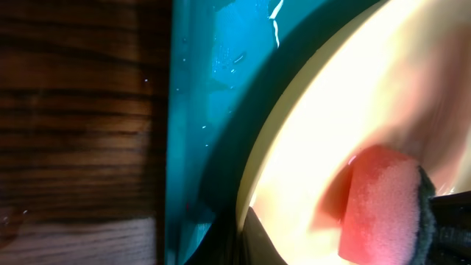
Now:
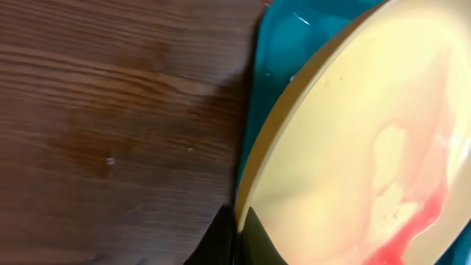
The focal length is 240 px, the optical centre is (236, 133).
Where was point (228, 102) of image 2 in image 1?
[95, 100]
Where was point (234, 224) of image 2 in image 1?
on the gripper
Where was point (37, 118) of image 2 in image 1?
out of view
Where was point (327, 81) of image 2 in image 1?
moved
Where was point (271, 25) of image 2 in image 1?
out of view
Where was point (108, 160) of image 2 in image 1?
out of view
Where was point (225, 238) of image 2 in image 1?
on the gripper
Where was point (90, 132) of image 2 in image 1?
out of view
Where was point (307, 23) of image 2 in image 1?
out of view
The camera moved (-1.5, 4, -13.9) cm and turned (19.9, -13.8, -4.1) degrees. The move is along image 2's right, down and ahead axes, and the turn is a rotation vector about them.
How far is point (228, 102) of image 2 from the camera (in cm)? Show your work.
Same point in image 1: (95, 100)
Lens distortion: small
With the camera's turn undone = (95, 100) rotated by (-19.9, 13.8, 4.1) degrees = (164, 177)
Disparity in y = 177 − 102 = 75 px
Pixels from centre = 177 − 133 = 44 px
Depth = (focal length × move down − pixels from centre × move ahead) ÷ disparity = (240 × 4 − 44 × (-13.9)) ÷ 75 = (960 − (-611.6)) ÷ 75 = 1571.6 ÷ 75 = 21.0 cm
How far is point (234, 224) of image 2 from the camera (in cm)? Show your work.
Same point in image 1: it moves with the camera, so can't triangulate
Depth by eye ≈ 7.7 cm
